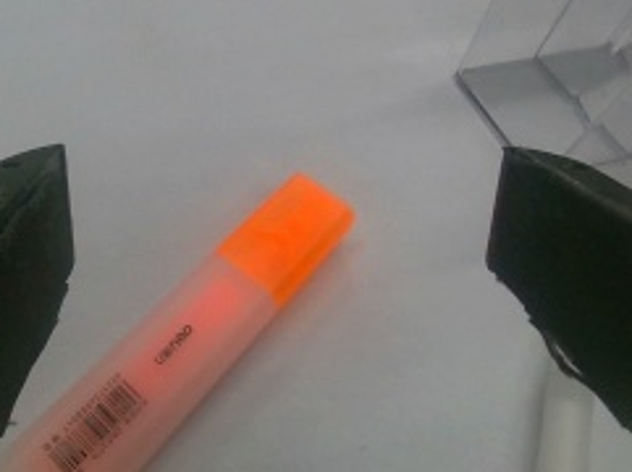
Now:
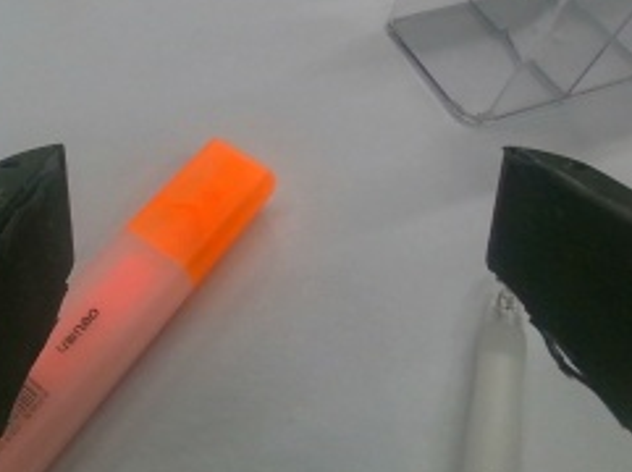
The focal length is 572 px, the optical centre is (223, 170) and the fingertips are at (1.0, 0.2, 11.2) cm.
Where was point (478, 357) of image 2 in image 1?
[545, 403]
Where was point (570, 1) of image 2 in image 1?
out of view
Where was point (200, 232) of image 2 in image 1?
[286, 260]
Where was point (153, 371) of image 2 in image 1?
[235, 388]
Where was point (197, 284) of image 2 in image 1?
[280, 309]
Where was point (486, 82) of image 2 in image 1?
[553, 138]
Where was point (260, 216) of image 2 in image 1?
[338, 249]
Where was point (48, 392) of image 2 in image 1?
[146, 400]
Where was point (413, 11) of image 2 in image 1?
[480, 63]
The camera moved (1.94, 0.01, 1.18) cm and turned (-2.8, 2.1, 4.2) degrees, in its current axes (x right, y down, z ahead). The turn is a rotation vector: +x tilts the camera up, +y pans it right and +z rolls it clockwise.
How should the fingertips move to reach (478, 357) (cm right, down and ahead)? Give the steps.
In image 1: (545, 403)
Lens distortion: small
Without the rotation = (545, 403) rotated by (2.8, -2.1, -4.2) degrees = (527, 344)
Disparity in x = 527 − 478 = 49 px
Pixels from centre = 527 − 223 = 304 px
Depth = (focal length × move right − pixels from centre × move ahead) ÷ disparity = (572 × 1.94 − 304 × 1.18) ÷ 49 = (1109.68 − 358.72) ÷ 49 = 750.96 ÷ 49 = 15.3 cm
Right of the camera = (x − centre x) × depth ÷ focal length = (478 − 223) × 15.3 ÷ 572 = 6.8 cm
Down from the camera = (y − centre y) × depth ÷ focal length = (357 − 170) × 15.3 ÷ 572 = 5.0 cm
Offset = (right, down, depth) − fingertips = (6.8, 5.0, 15.3) − (1.0, 0.2, 11.2) = (5.8, 4.8, 4.1) cm
If I closed now, would that point be between the fingertips? no
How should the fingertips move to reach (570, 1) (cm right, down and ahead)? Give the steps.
In image 1: out of view, so can't triangulate
Estimated depth ≈ 15.5 cm
Right of the camera ≈ 9.5 cm
Down from the camera ≈ -4.7 cm
Offset = (right, down, depth) − fingertips = (9.5, -4.7, 15.5) − (1.0, 0.2, 11.2) = (8.5, -4.9, 4.3) cm
If I closed now, would that point be between the fingertips? no
